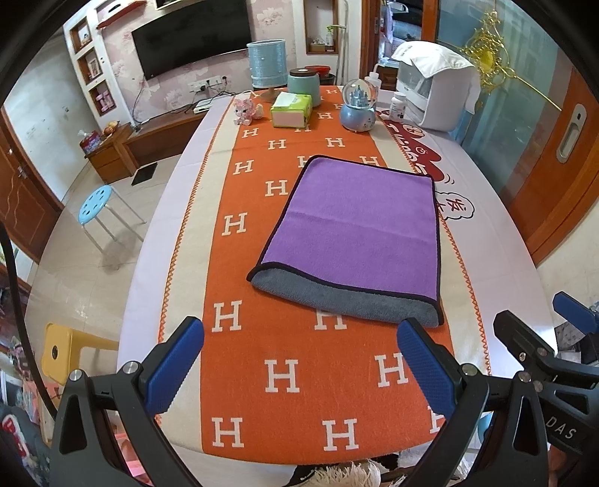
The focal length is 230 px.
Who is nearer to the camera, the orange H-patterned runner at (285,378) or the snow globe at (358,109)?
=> The orange H-patterned runner
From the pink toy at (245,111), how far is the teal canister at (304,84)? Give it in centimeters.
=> 20.6 cm
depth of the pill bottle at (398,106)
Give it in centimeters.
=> 56.7 cm
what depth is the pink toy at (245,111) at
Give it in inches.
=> 23.4 in
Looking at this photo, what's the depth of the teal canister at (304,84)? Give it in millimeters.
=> 587 mm
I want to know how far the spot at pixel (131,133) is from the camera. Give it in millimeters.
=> 1701 mm
